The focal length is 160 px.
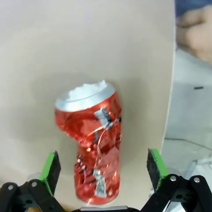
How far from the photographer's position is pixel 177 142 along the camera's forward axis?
4.141 feet

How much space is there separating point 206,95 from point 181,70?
326 millimetres

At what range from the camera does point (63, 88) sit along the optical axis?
6.18 inches

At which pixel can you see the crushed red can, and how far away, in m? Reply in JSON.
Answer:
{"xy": [90, 133], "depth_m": 0.128}

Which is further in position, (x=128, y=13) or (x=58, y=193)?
(x=58, y=193)

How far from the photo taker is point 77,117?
121 mm

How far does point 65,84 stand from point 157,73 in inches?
3.68

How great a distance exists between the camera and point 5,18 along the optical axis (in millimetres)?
129

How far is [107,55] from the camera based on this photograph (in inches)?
5.84

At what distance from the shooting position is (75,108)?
117mm

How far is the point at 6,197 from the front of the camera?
7.0 cm

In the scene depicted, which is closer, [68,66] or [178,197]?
[178,197]

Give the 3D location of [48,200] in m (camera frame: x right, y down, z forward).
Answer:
(-0.032, 0.054, 0.076)

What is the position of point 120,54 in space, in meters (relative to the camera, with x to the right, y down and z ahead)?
(0.014, -0.049, 0.149)

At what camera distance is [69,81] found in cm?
15.5

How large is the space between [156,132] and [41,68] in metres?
0.14

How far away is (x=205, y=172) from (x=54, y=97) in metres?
1.57

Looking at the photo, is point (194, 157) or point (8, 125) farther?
point (194, 157)
